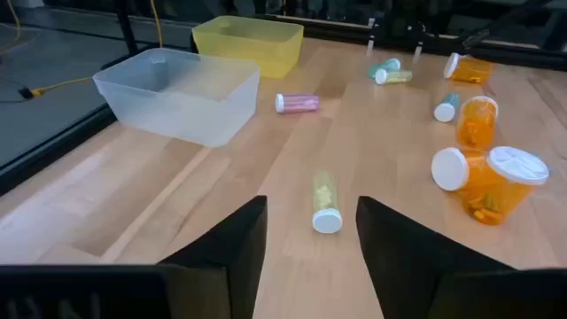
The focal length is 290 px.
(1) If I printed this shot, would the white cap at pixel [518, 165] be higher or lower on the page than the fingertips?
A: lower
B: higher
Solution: B
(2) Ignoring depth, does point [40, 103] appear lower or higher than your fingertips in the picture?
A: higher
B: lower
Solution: A
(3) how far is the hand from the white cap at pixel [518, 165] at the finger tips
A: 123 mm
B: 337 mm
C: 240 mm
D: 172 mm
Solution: C
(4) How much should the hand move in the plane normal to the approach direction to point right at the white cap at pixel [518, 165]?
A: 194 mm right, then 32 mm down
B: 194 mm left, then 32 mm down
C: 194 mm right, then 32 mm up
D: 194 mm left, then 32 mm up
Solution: A
